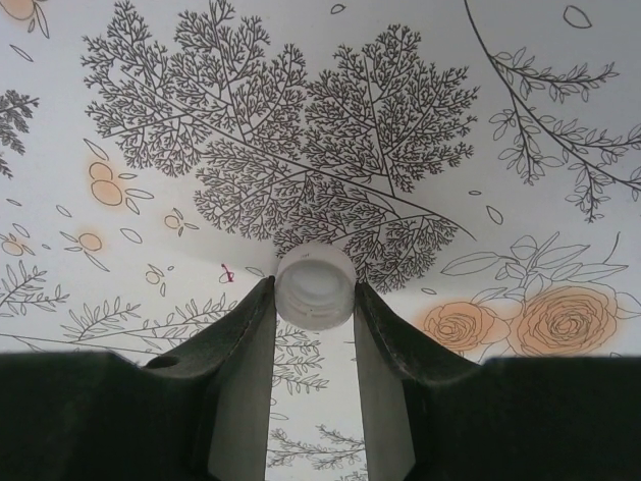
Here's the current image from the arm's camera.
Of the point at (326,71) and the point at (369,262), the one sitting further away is the point at (369,262).
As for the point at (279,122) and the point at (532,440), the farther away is the point at (279,122).
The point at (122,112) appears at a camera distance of 5.0 inches.
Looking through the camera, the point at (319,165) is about 5.2 inches away.
